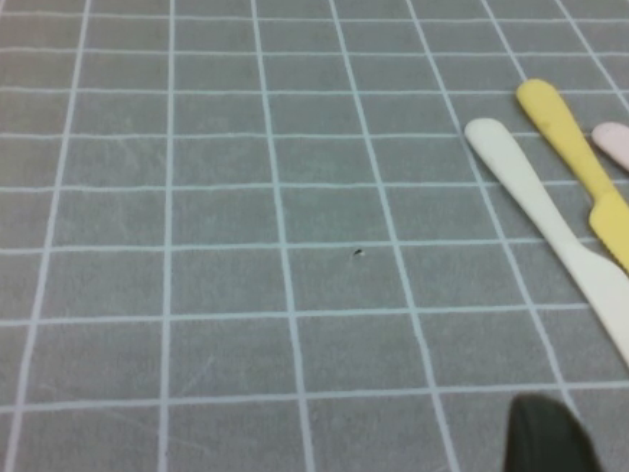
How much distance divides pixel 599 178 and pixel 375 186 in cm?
10.4

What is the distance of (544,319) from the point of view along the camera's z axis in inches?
13.59

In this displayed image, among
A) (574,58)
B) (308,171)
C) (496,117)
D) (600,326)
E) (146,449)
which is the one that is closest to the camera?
(146,449)

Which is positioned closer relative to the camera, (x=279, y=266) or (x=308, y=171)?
(x=279, y=266)

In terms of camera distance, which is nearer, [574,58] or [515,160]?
[515,160]

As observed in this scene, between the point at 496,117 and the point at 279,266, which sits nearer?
the point at 279,266

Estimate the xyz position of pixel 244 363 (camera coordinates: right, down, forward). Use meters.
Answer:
(-0.025, 0.046, 0.316)

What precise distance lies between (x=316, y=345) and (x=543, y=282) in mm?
101

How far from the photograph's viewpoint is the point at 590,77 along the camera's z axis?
0.480 metres

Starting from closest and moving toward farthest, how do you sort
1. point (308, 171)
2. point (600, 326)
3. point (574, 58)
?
1. point (600, 326)
2. point (308, 171)
3. point (574, 58)

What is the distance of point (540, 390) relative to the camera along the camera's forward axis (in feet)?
1.048

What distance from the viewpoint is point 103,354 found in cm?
31.3

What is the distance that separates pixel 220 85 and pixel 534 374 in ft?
0.711

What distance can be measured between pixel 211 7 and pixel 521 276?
248mm

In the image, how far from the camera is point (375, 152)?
414 millimetres

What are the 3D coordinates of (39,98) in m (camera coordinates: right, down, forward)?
(-0.132, -0.066, 0.422)

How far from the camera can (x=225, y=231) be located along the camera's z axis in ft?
1.198

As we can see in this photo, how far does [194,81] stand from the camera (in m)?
0.444

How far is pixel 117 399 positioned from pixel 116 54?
220mm

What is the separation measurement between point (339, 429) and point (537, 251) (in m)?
0.128

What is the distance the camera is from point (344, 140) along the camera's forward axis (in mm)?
419

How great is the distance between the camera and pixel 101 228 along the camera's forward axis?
360 millimetres

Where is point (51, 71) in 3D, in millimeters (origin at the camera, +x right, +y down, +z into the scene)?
(-132, -83, 438)
